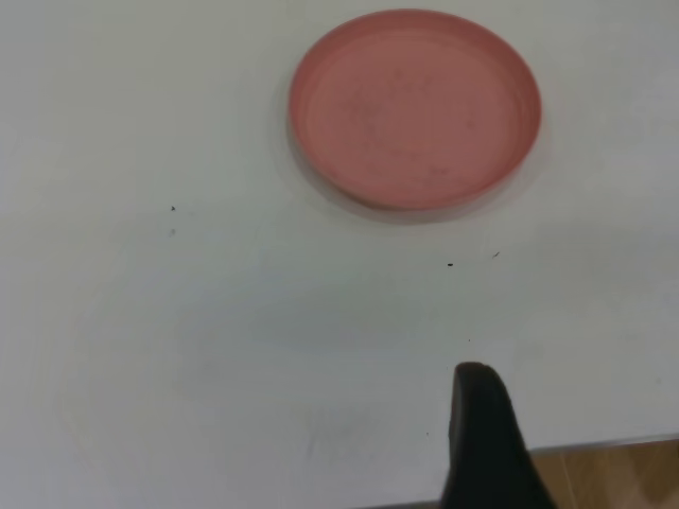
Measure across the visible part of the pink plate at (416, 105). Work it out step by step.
Physical size ≈ 19.4 cm
Opposite edges: (289, 109), (540, 109)
Size in the image = 540 - 289 = 251 px
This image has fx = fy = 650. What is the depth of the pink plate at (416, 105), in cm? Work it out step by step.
Depth = focal length · physical size / size in the image = 650 · 19.4 / 251 = 50.2 cm
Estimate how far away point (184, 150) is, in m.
0.51
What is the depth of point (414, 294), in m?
0.46
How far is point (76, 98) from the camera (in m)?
0.54
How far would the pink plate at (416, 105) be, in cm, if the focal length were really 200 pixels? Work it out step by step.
Depth = focal length · physical size / size in the image = 200 · 19.4 / 251 = 15.5 cm
